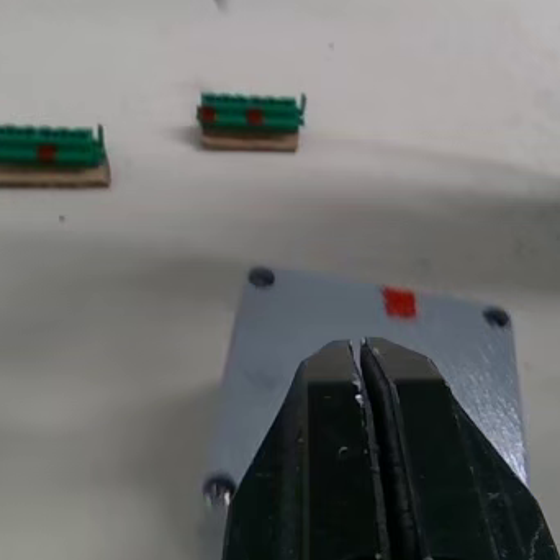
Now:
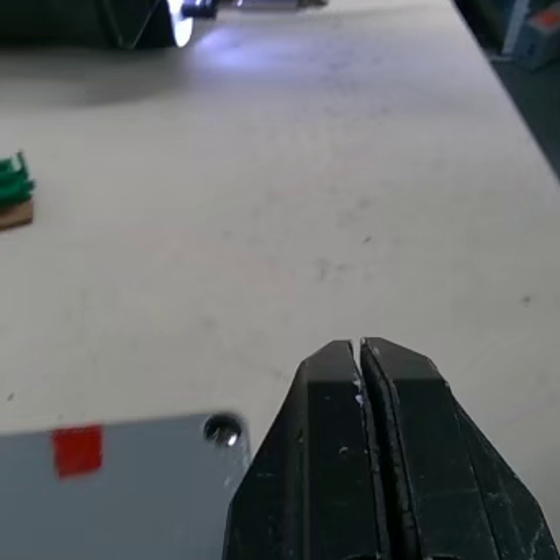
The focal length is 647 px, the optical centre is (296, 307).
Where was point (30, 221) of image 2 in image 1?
[294, 150]
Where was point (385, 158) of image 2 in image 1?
out of view
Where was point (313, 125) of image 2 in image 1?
[523, 134]
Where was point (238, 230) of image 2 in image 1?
[456, 200]
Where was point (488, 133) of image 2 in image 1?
out of view
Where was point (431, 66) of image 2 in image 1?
out of view
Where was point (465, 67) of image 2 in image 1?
out of view
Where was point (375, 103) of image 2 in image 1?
out of view
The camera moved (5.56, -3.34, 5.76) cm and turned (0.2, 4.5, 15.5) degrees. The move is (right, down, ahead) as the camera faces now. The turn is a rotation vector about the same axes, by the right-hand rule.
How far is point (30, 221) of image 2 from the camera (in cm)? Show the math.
Same point in image 1: (294, 150)
Lens distortion: small
Without the rotation = (294, 150) rotated by (-0.2, -4.5, -15.5) degrees = (202, 165)
Disparity in x = 202 - 30 = 172 px
Pixels from centre = 202 - 296 = -94 px
Depth = (focal length × move right - pixels from centre × move ahead) / disparity = (647 × 5.56 - (-94) × 5.76) / 172 = (3597.32 - (-541.44)) / 172 = 4138.76 / 172 = 24.1 cm
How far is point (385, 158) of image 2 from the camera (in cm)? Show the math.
Same point in image 1: out of view, so can't triangulate
Estimated depth ≈ 26.9 cm
